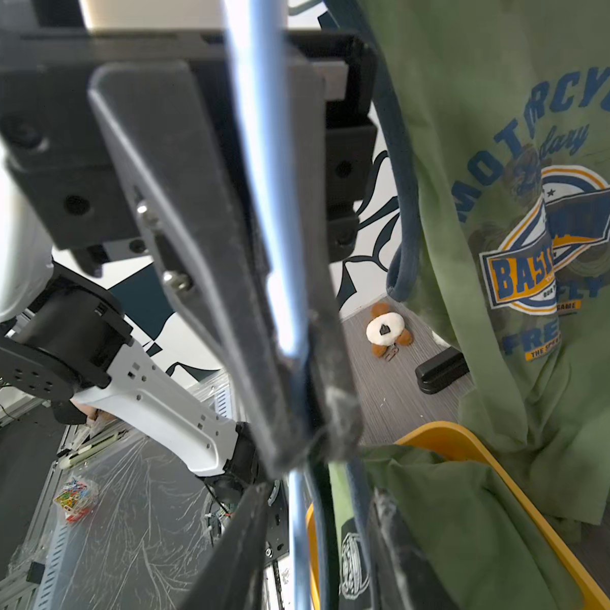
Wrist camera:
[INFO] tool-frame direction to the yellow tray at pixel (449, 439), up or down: down
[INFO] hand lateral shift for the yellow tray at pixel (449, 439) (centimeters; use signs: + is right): 15.3
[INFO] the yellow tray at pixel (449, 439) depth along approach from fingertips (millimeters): 261
